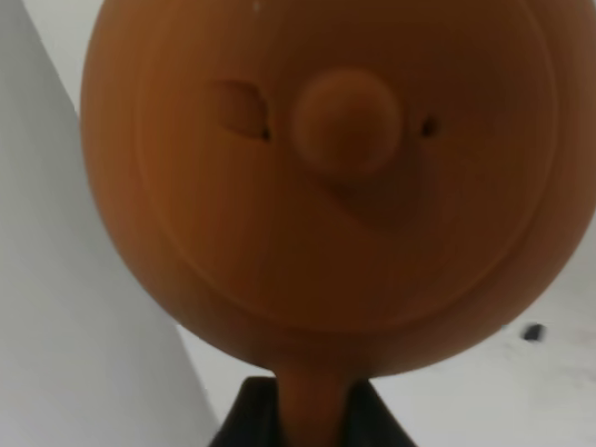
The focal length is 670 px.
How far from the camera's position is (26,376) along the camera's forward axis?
40.4 centimetres

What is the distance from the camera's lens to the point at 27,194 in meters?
0.389

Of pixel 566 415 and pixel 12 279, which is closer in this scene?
pixel 566 415

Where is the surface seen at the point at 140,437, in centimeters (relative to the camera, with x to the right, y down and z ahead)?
(-10.5, 14.3, 45.0)

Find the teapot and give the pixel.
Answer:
[344, 158]

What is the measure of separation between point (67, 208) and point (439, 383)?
0.240m

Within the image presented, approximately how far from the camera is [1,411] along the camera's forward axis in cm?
39.9

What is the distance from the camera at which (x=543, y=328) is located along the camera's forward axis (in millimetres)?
236

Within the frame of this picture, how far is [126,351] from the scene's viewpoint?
1.418ft

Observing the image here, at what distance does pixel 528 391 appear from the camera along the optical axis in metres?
0.251

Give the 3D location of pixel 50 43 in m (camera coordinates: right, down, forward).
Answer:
(-0.124, -0.090, 0.342)

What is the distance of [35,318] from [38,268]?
0.031m

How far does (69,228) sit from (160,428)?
150mm

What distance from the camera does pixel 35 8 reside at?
0.339 m

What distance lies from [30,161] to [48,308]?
8.8 cm

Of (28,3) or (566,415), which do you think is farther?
(28,3)

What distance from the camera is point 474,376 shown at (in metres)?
0.264

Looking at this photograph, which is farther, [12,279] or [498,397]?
[12,279]
